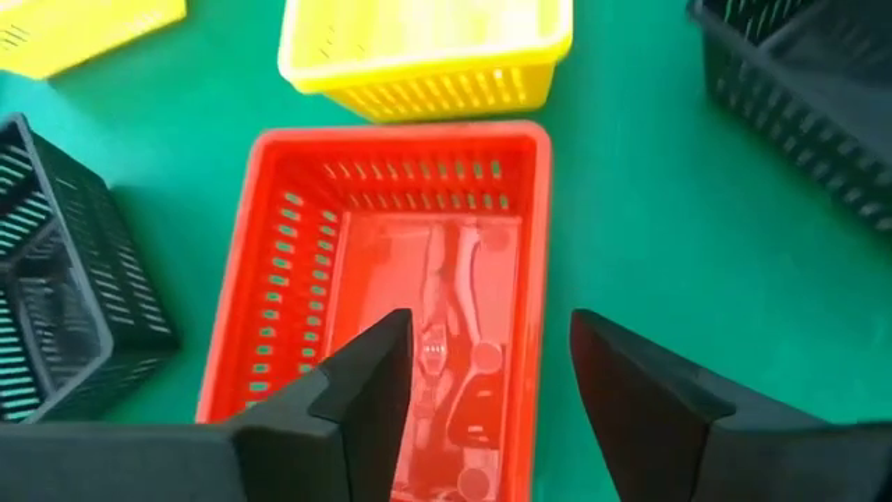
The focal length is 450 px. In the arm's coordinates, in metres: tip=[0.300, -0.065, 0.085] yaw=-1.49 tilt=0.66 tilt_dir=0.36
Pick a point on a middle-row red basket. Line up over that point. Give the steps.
Middle-row red basket: at (390, 265)
Spot straight below the gripper: (516, 356)
Error right in the picture ≈ -0.060 m
Error up in the picture ≈ 0.045 m
Picture right, in the arm's axes = (cos(yaw), sin(yaw)) = (cos(-1.49), sin(-1.49)) = (0.081, -0.997)
Picture up, in the arm's axes = (-sin(yaw), cos(yaw)) = (0.997, 0.081)
Move = error right × picture right + error up × picture up = -0.060 × (0.081, -0.997) + 0.045 × (0.997, 0.081) = (0.040, 0.063) m
New position = tip + move = (0.300, -0.065) + (0.040, 0.063) = (0.340, -0.002) m
Distance to move = √(0.040² + 0.063²) = 0.075 m
Lined up before the move (within 0.02 m)? 0.075 ≥ 0.02, so no
